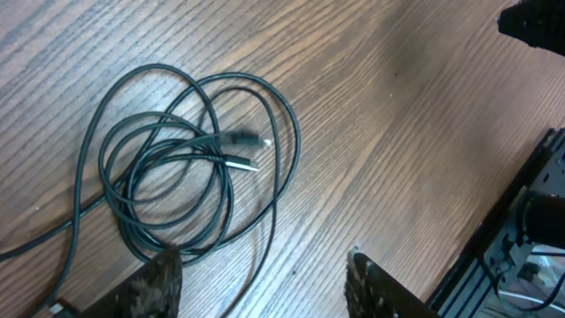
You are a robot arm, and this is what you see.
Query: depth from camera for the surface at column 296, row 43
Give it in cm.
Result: 31.5 cm
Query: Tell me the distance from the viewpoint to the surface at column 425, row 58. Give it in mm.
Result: 390 mm
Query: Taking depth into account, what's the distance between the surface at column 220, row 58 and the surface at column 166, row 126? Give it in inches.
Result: 3.0 in
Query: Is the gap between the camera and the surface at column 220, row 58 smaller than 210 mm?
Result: no
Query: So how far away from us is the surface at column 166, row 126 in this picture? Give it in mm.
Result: 265 mm
